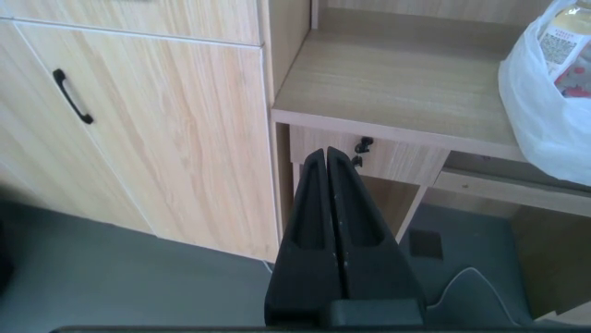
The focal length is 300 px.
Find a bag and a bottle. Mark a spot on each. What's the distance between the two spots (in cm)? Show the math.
Bag: pixel (548, 117), depth ≈ 42.4 cm
Bottle: pixel (565, 38), depth ≈ 49.2 cm
Offset in the image plane ≈ 16.3 cm
Depth offset = 49.2 − 42.4 = 6.8 cm
Straight-line distance = √(offset in the image plane² + depth offset²) = √(16.3² + 6.8²) = 17.7 cm
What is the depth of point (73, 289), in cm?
97.8
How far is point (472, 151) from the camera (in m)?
0.516
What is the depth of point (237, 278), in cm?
101.0
